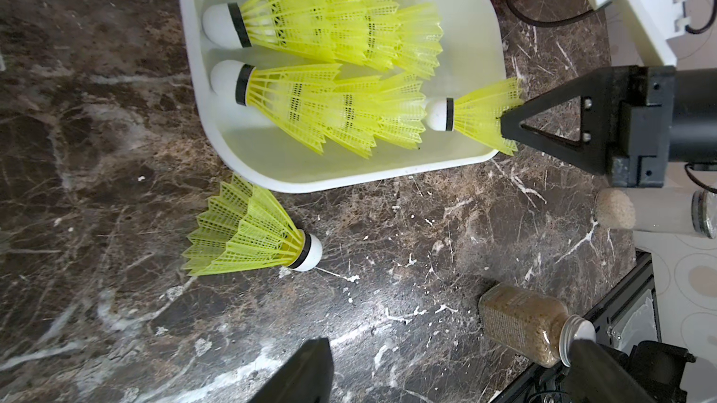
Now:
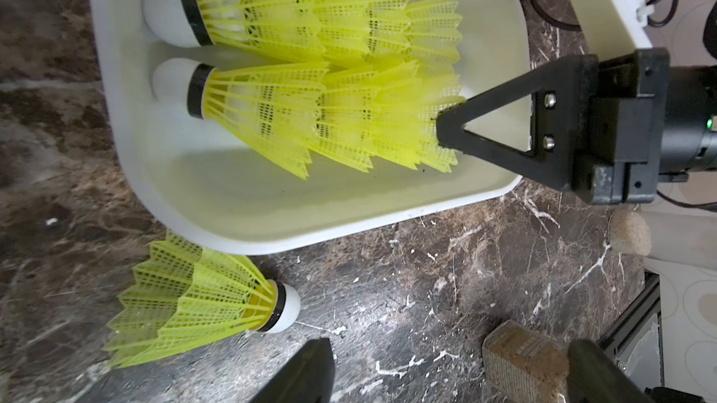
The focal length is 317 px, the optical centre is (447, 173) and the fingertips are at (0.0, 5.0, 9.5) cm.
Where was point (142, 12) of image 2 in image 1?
[201, 24]
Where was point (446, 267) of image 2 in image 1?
[442, 232]
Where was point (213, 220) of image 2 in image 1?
[261, 168]
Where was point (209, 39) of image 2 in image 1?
[249, 42]
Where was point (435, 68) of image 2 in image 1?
[422, 60]
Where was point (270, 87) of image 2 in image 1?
[299, 85]
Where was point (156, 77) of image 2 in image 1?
[212, 75]
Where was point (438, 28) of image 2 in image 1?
[423, 27]
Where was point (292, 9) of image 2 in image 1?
[310, 16]
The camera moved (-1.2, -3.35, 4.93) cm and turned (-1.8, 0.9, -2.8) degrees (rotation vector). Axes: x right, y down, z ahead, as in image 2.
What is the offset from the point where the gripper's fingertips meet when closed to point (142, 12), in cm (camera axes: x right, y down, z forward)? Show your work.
Same point in image 1: (201, 24)
Lens distortion: small
With the camera's turn undone = (201, 24) rotated by (1.8, -0.9, 2.8) degrees = (197, -3)
Shift in x = 197 − 142 = 55 px
Pixels from centre = 197 − 447 = -250 px
Depth = (focal length × move right − pixels from centre × move ahead) / shift = (317 × (-1.2) − (-250) × 4.93) / 55 = (-380.4 − (-1232.5)) / 55 = 852.1 / 55 = 15.5 cm
Right of the camera ≈ -15.0 cm
Down from the camera ≈ -7.5 cm
From the fingertips = (right, down, depth) − fingertips = (-15.0, -7.5, 15.5) − (0.0, 5.0, 9.5) = (-15.0, -12.5, 6.0) cm
Would the fingertips close on that exact spot? no
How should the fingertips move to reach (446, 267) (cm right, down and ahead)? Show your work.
Same point in image 1: (442, 232)
Lens distortion: small
With the camera's turn undone = (442, 232) rotated by (1.8, -0.9, 2.8) degrees = (434, 221)
Shift in y = 221 − 267 = -46 px
Pixels from centre = 221 − 173 = 48 px
Depth = (focal length × move down − pixels from centre × move ahead) / shift = (317 × (-3.35) − 48 × 4.93) / (-46) = (-1061.95 − 236.64) / (-46) = -1298.59 / (-46) = 28.2 cm
Right of the camera ≈ -0.1 cm
Down from the camera ≈ 7.9 cm
From the fingertips = (right, down, depth) − fingertips = (-0.1, 7.9, 28.2) − (0.0, 5.0, 9.5) = (-0.1, 2.9, 18.7) cm
Would the fingertips close on that exact spot? no
